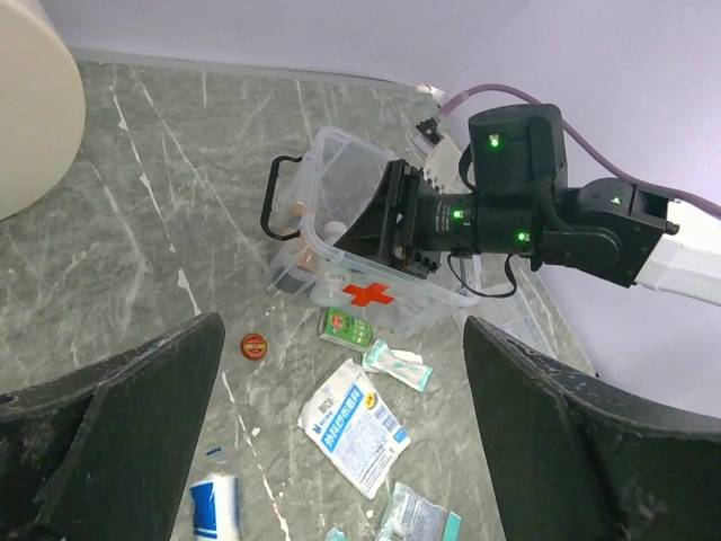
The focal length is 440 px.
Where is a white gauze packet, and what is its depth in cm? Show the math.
Position in the image: (349, 422)
Endpoints: (321, 386), (390, 464)
Apparent span = sqrt((390 - 321)**2 + (464 - 386)**2) = 104 px
True span ~ 10.8 cm
Depth = focal length * true span / apparent span = 440 * 10.8 / 104 = 45.7 cm
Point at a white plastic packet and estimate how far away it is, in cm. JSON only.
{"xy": [411, 519], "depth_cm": 44.1}
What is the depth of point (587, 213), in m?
0.334
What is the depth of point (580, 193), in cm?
36.1
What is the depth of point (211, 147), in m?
0.533
